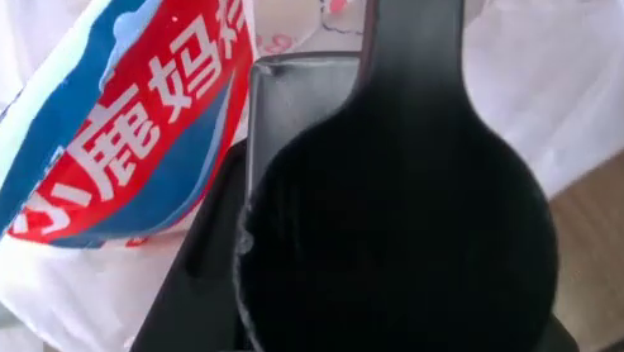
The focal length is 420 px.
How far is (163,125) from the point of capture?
0.487 ft

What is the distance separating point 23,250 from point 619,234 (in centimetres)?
27.3

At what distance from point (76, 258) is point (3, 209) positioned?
0.092 m

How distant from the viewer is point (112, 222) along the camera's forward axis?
0.157 metres

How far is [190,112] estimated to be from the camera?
15.6 centimetres

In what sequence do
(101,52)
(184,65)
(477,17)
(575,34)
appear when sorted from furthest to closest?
(477,17) → (575,34) → (184,65) → (101,52)

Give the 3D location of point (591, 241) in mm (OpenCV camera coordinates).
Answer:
(139, 33, 216)

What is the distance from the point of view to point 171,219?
0.180m

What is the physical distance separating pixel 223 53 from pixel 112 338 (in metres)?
0.117

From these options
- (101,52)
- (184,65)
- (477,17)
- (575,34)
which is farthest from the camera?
(477,17)

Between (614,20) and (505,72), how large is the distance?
44 millimetres

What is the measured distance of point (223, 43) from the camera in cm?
15.2

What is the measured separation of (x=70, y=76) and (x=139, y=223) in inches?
3.85

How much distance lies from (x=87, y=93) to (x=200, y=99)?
72mm

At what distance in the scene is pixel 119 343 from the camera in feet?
0.508

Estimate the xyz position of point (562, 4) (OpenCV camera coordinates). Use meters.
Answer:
(0.115, -0.079, 0.196)

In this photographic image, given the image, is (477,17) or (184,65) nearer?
(184,65)

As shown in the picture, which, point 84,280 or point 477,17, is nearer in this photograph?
point 84,280

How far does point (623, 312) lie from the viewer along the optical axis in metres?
0.202

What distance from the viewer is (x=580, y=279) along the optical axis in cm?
20.9

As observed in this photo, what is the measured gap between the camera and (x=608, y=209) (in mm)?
222

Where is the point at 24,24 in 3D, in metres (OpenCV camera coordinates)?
(-0.135, -0.071, 0.186)
